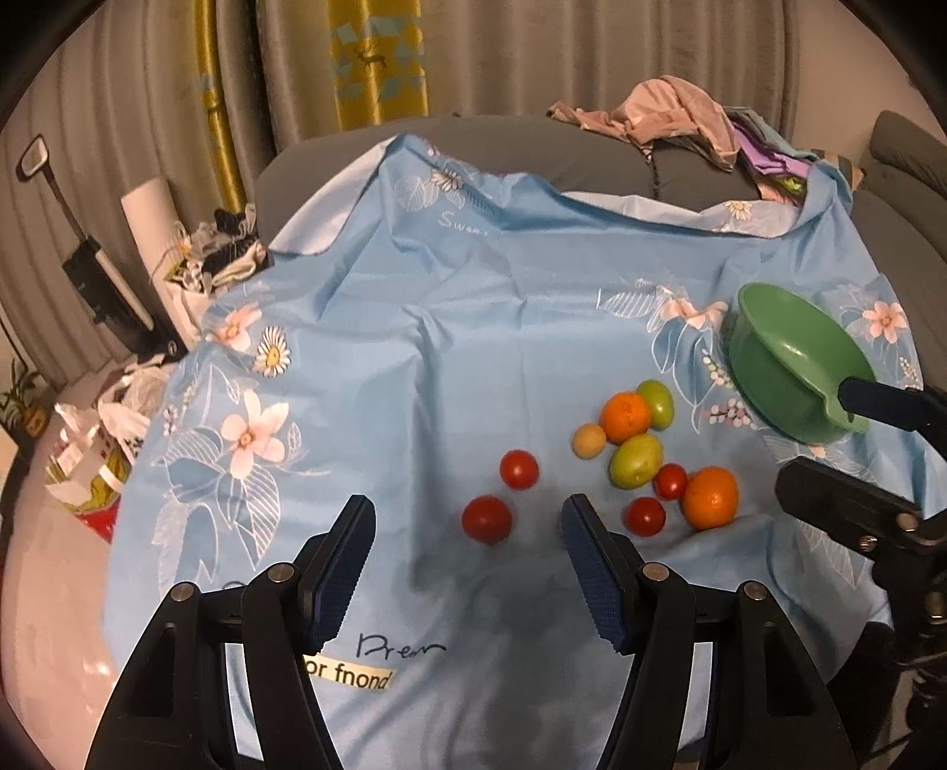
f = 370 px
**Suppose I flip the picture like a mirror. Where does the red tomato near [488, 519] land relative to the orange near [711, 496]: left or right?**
right

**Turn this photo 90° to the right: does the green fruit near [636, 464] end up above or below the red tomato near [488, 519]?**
below

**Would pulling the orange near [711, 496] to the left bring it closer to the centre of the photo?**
yes

